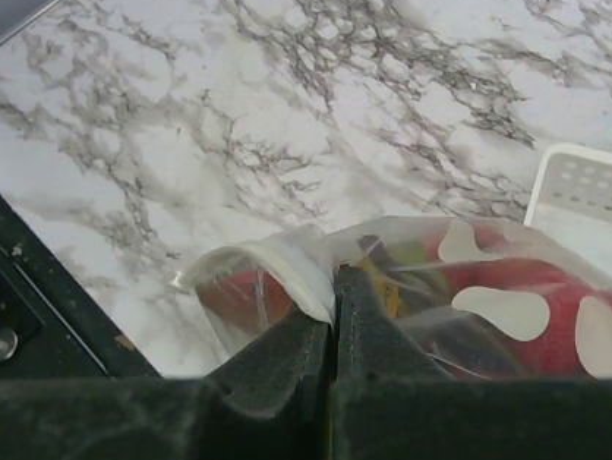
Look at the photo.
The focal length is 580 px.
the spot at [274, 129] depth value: 22.9 inches
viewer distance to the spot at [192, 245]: 21.5 inches
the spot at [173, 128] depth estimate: 23.8 inches
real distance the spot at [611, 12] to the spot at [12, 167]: 25.6 inches
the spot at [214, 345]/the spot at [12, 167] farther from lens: The spot at [12, 167]
